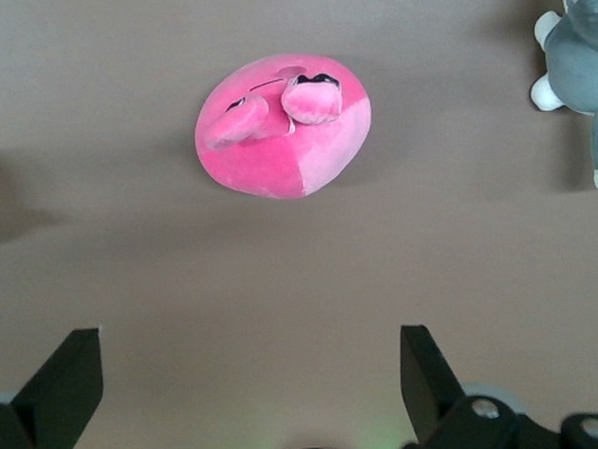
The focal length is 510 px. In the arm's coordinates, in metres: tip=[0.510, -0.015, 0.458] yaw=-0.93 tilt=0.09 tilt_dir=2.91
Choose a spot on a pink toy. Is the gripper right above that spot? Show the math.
Pink toy: pixel (283, 123)
Spot straight below the gripper: (293, 156)
Offset right in the image: about -0.008 m
Offset up in the image: about 0.033 m
Image right, in the arm's axes = (cos(yaw), sin(yaw)) = (cos(-0.93), sin(-0.93)) = (0.598, -0.802)
Image up, in the arm's axes = (-sin(yaw), cos(yaw)) = (0.802, 0.598)
Move = offset right * image right + offset up * image up = -0.008 * (0.598, -0.802) + 0.033 * (0.802, 0.598) = (0.022, 0.026) m
Goal = tip + move = (0.510, -0.015) + (0.022, 0.026) = (0.532, 0.011) m
Distance to move = sqrt(0.022^2 + 0.026^2) = 0.034 m
Lined up (within 0.02 m)? 0.034 >= 0.02, so no
